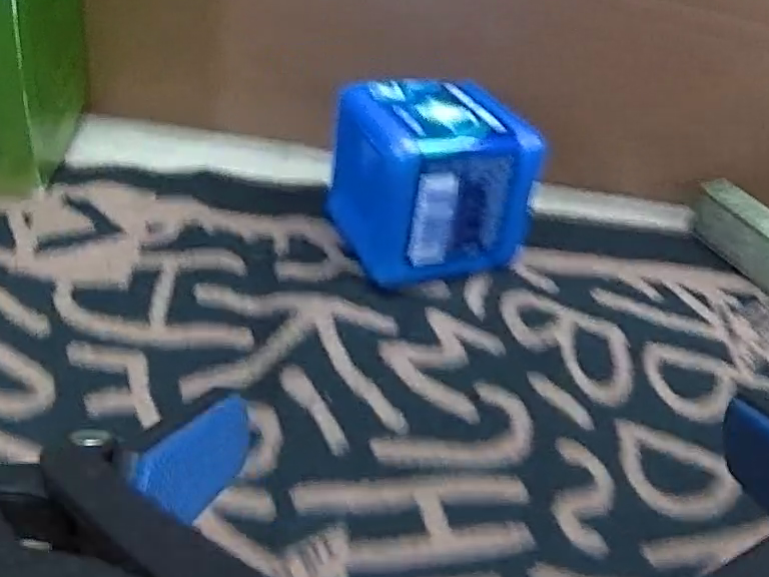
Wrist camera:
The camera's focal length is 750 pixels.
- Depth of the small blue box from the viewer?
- ~9.1 inches
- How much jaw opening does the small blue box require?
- ~2.8 inches
